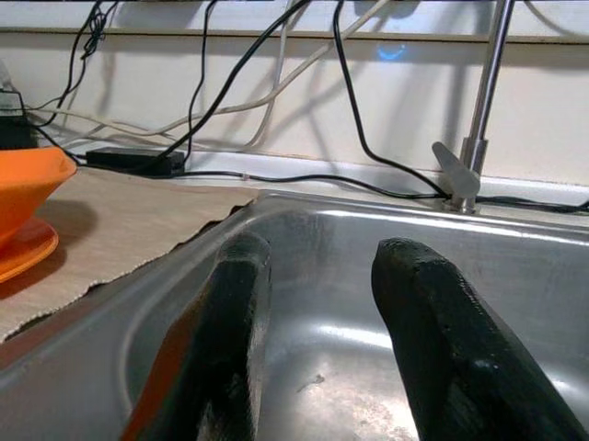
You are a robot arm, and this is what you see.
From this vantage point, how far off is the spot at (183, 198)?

Roughly 422 mm

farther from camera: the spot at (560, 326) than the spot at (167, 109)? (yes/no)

No

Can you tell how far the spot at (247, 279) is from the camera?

Roughly 73 mm

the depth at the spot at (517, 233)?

Roughly 408 mm

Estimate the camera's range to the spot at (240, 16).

Roughly 481 mm

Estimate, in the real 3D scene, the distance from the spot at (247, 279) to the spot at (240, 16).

Roughly 495 mm

